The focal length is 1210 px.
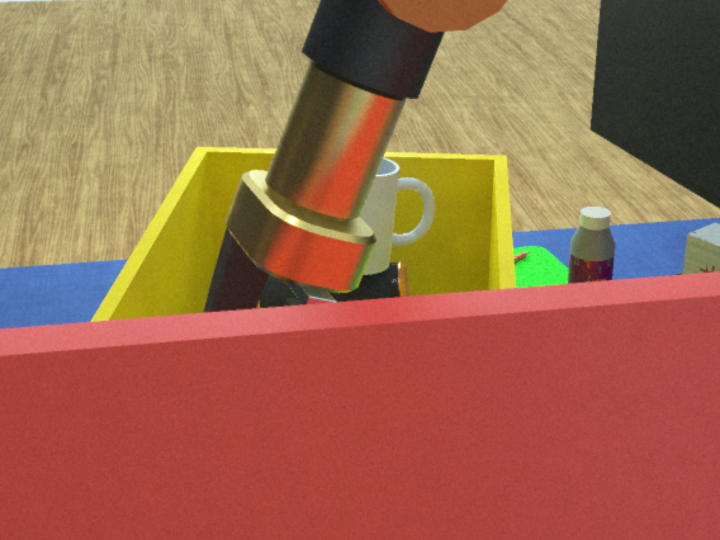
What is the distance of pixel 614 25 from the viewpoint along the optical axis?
1.315 metres

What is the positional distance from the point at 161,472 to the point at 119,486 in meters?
0.016

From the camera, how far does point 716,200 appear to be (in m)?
1.184

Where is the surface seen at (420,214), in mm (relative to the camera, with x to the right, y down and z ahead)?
(59, -54, 1181)

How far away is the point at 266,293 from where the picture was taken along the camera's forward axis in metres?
1.072

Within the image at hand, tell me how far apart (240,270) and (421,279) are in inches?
23.78

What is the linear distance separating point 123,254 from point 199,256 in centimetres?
181.1

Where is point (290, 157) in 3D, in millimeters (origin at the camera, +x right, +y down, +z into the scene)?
(-31, -51, 552)

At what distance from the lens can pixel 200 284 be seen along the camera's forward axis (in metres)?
1.162

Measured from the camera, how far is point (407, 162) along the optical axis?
1.159 metres

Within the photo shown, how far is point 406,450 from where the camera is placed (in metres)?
0.463

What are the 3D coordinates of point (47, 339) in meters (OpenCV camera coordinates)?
(-0.109, 0.024, 0.429)

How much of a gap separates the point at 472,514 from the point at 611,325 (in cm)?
9.6

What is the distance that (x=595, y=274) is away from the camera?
1.198 m

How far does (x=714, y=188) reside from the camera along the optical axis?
118.4 centimetres

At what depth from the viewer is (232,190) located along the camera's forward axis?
1.187m
